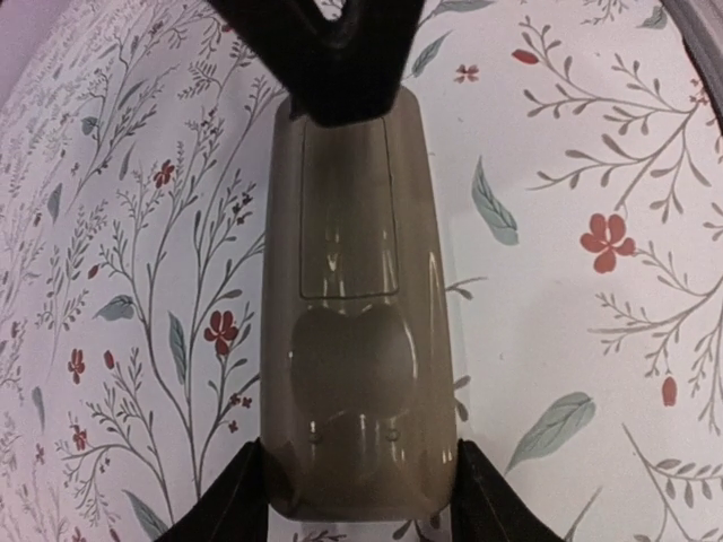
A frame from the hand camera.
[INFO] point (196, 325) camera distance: 13.4 cm
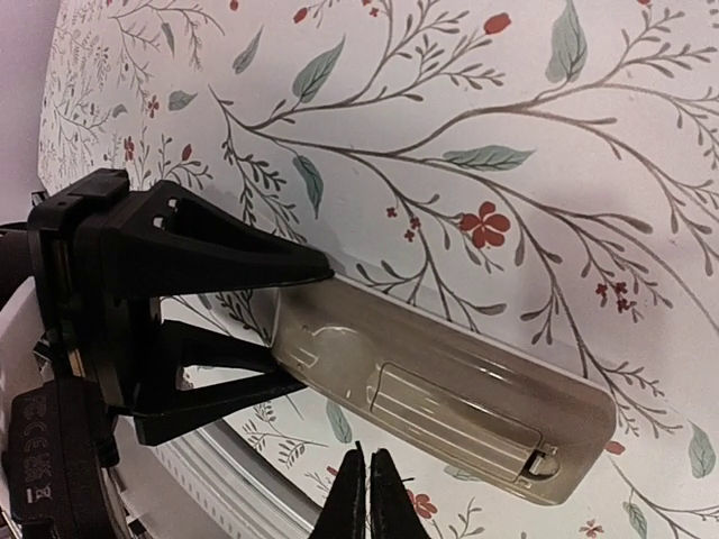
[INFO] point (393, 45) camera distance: 12.0 cm
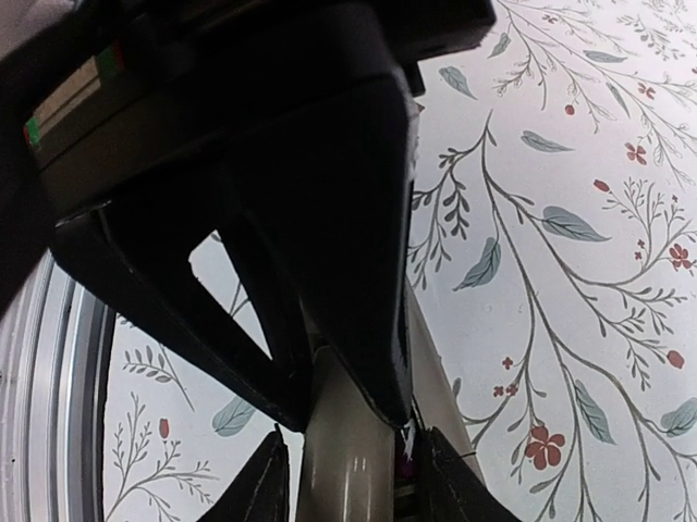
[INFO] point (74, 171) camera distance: 4.5 cm
